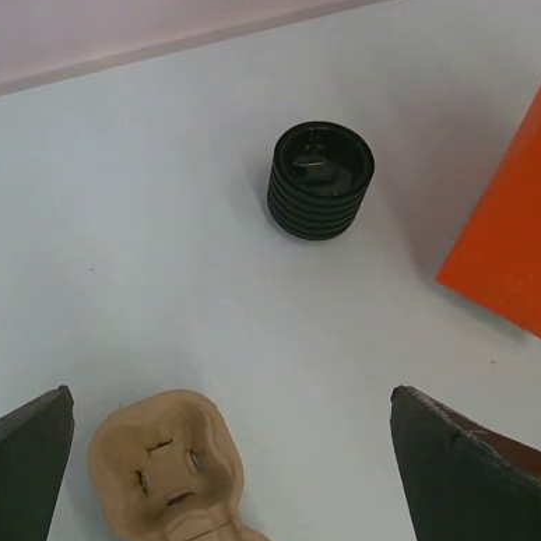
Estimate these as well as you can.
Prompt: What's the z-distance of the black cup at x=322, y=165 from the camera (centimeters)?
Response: roughly 50.4 cm

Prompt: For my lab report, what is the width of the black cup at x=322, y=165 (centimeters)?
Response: roughly 8.5 cm

